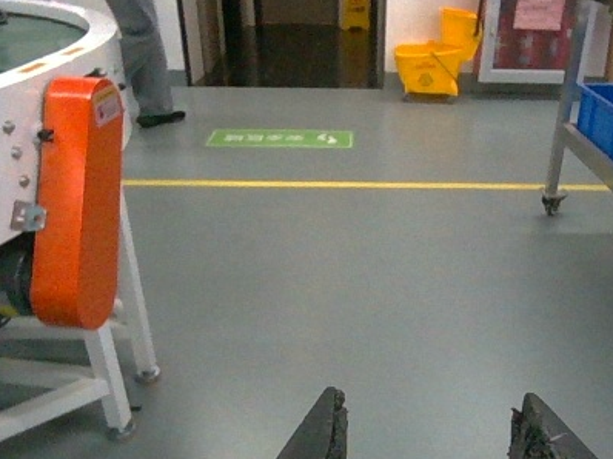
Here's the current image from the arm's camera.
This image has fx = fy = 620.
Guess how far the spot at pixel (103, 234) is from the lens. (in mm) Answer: ~1175mm
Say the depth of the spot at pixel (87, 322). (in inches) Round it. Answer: ~45in
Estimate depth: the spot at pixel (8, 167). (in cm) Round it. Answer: ~105cm
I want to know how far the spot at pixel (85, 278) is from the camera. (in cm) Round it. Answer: ~112cm
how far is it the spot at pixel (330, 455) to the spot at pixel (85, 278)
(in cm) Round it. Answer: ~111cm
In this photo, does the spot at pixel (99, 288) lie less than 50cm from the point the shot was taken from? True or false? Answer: false
